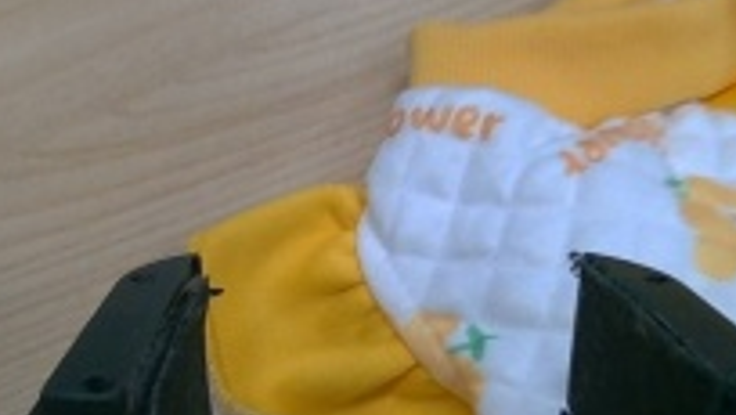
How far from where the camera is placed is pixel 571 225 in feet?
0.465

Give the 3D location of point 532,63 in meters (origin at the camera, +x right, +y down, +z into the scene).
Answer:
(0.033, -0.029, 0.167)

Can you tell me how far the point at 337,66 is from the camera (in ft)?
0.621

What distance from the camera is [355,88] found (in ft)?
0.611

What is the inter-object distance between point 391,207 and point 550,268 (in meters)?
0.032

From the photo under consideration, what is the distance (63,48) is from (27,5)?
1.8 cm

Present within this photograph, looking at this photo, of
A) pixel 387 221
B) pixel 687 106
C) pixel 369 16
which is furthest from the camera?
pixel 369 16

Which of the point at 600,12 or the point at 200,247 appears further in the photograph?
the point at 600,12

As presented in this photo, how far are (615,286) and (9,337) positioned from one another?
0.116m

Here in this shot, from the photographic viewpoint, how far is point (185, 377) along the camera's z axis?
8.5 centimetres

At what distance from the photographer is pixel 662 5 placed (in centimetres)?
17.3

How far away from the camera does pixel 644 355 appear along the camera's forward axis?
0.275 feet

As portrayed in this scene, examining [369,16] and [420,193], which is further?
[369,16]

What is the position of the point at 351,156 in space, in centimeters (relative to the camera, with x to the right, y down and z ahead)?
(-0.4, -1.1, 17.6)

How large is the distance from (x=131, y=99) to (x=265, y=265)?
2.34 inches

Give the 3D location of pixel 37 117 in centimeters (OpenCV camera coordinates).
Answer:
(-7.6, -2.1, 17.6)

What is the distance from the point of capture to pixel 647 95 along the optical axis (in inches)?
6.71

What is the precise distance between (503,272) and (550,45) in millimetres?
55

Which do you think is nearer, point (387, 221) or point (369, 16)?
point (387, 221)

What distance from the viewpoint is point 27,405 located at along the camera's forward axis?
0.142 meters

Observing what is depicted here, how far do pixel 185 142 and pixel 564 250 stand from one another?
87 millimetres

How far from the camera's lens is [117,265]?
158 millimetres

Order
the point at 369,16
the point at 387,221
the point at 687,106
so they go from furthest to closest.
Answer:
1. the point at 369,16
2. the point at 687,106
3. the point at 387,221
